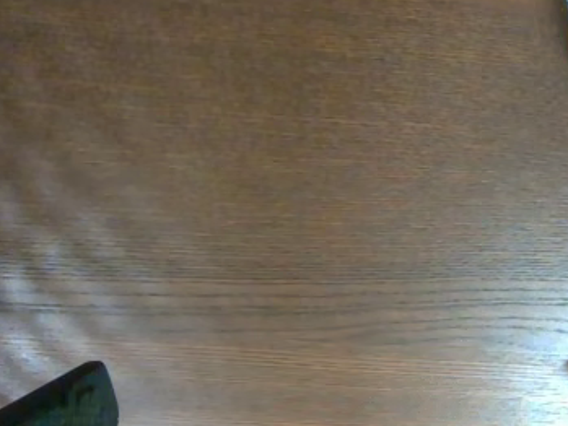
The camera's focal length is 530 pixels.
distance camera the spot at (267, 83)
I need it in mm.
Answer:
234 millimeters
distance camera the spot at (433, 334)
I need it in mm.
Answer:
268 millimeters
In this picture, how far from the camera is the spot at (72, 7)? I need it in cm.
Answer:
23.6 centimeters
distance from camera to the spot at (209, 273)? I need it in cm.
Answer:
27.3 centimeters
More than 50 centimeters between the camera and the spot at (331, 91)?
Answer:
no
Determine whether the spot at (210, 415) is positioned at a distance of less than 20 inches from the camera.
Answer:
yes
